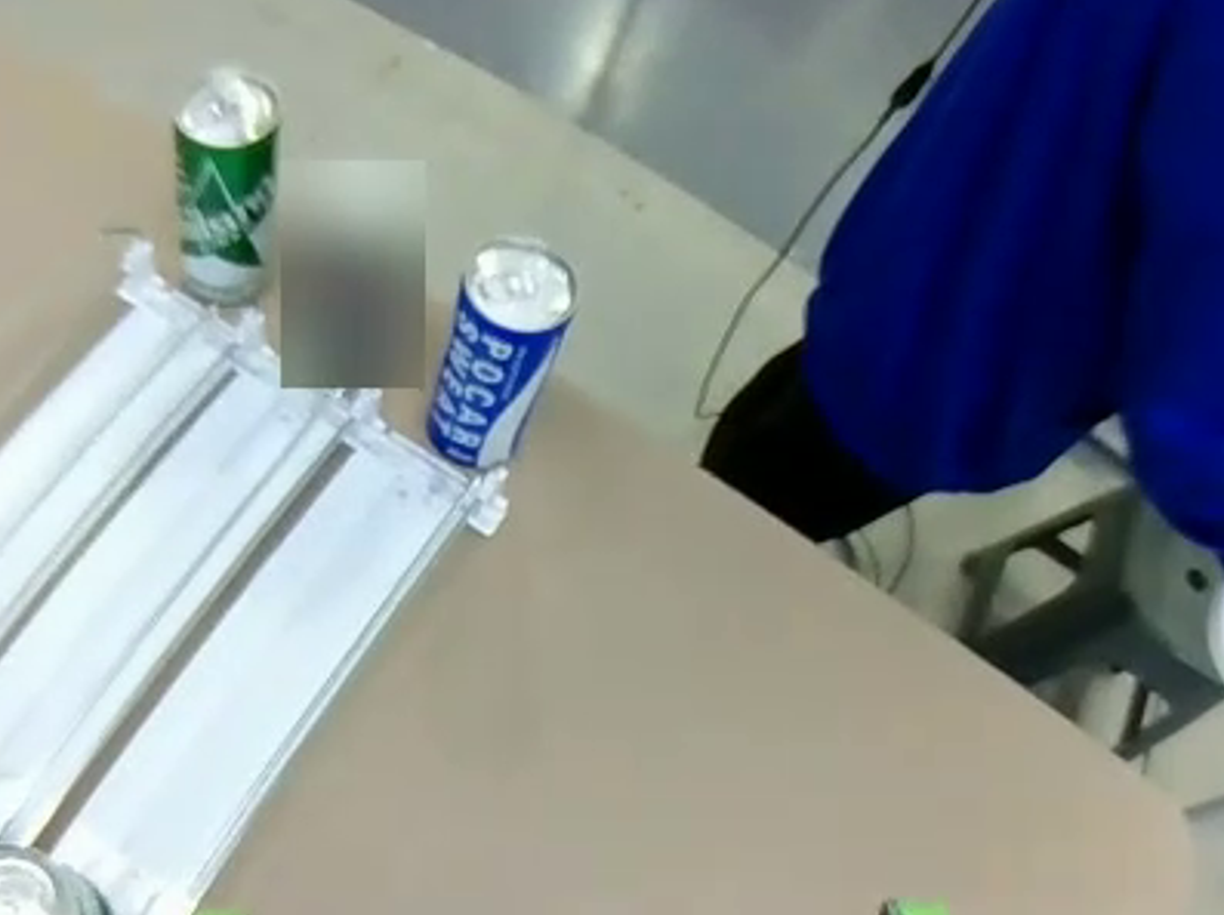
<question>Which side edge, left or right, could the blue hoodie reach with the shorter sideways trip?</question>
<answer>right</answer>
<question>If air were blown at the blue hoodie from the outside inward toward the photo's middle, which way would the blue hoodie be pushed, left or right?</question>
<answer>left</answer>
